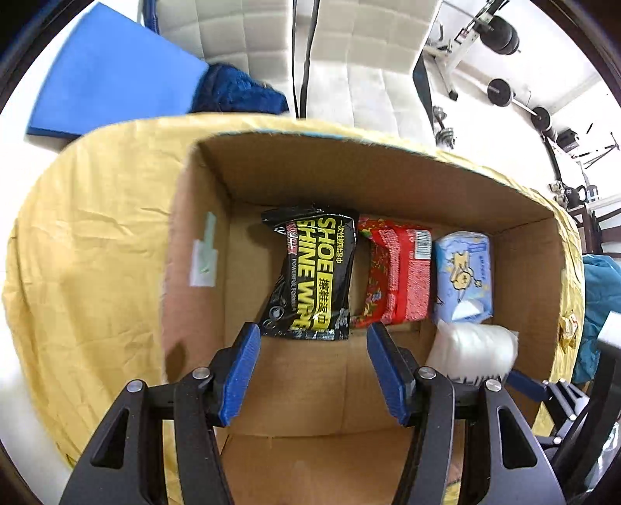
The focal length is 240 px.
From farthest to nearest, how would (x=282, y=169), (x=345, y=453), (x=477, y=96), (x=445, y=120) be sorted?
(x=477, y=96) → (x=445, y=120) → (x=345, y=453) → (x=282, y=169)

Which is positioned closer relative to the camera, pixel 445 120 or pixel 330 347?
pixel 330 347

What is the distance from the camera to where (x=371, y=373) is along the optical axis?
21.8cm

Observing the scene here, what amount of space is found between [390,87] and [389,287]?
798 mm

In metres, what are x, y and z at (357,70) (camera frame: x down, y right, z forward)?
(-0.680, 0.161, 0.624)

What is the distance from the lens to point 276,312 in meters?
0.191

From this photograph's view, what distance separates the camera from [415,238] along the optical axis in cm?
20.0

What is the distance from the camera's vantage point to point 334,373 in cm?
21.3

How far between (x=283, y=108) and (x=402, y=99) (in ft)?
1.344

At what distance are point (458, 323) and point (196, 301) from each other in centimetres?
22.4

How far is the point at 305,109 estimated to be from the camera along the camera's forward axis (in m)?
0.580

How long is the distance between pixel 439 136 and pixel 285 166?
1.333 meters

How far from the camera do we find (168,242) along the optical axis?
105mm

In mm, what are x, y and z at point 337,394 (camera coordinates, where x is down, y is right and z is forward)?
(130, 26, 212)

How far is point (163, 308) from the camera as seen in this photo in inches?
4.05

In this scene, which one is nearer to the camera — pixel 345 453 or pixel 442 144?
pixel 345 453

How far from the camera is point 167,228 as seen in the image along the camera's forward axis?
105mm

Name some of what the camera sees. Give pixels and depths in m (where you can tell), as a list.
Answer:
- white pack (474,350): 0.166 m
- red pack (396,272): 0.191 m
- light blue tissue pack (464,272): 0.200 m
- yellow cloth (97,233)
- open cardboard box (349,167): 0.143 m
- blue mat (109,78)
